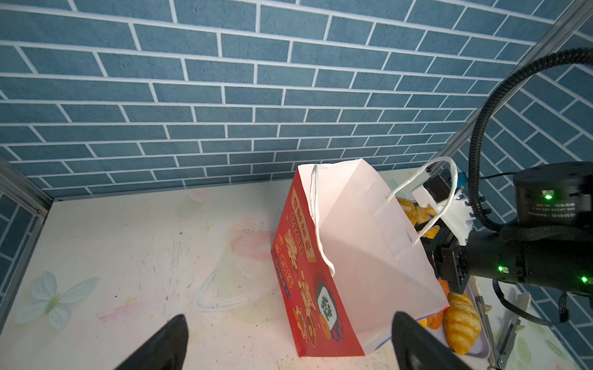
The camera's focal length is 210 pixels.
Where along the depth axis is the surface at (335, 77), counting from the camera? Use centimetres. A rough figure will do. Roughly 45 centimetres.
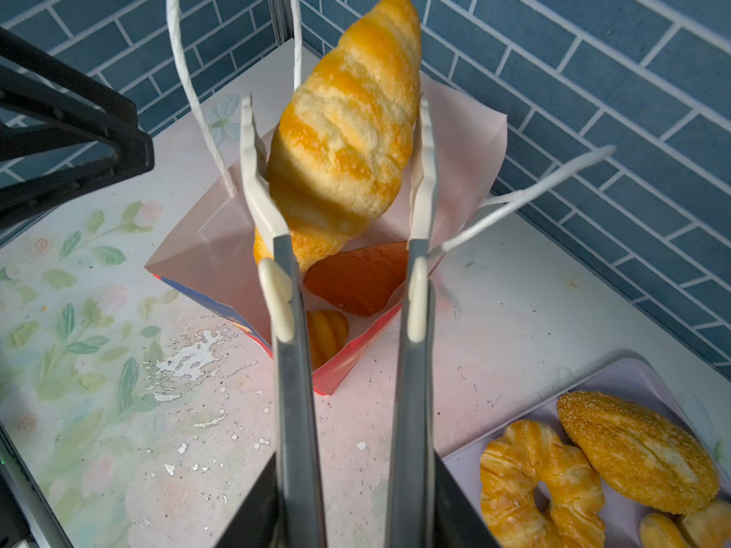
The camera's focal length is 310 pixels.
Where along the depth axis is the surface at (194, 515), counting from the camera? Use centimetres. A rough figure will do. Roughly 35 centimetres.
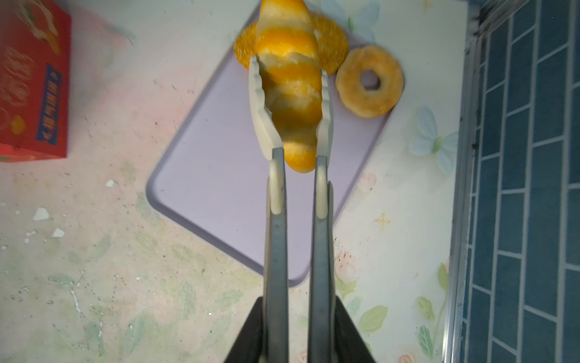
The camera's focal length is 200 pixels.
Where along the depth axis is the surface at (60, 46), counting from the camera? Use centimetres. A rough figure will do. Roughly 29 centimetres.
